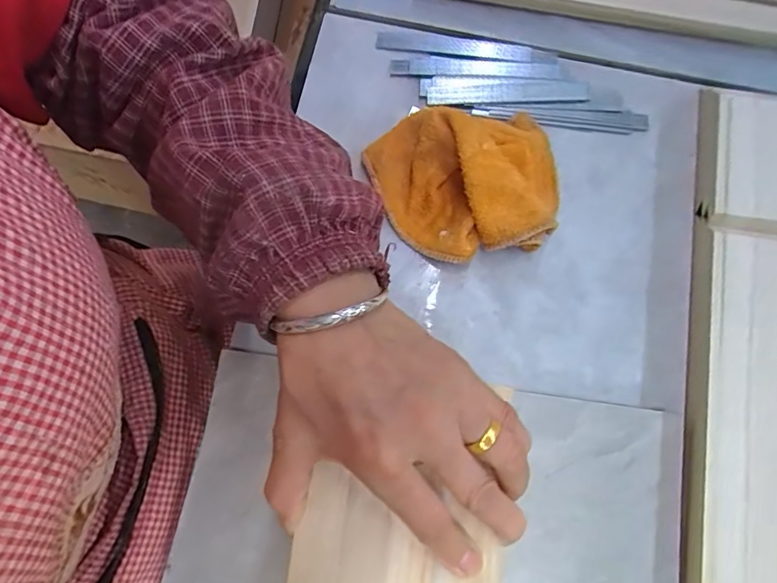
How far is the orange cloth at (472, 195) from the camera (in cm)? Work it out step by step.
Edge pixels: (370, 181), (558, 181)
Real size ≈ 12.6 cm
Size in pixels = 558 − 370 = 188 px
Focal length ≈ 460 px
Distance = focal length × real size / size in pixels = 460 × 12.6 / 188 = 30.8 cm
